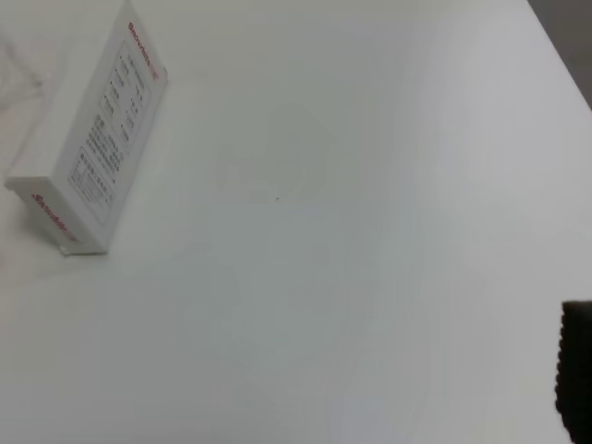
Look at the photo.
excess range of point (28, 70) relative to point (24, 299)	5.2 inches
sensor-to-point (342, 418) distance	14.2 inches
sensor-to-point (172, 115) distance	20.2 inches
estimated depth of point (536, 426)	13.6 inches
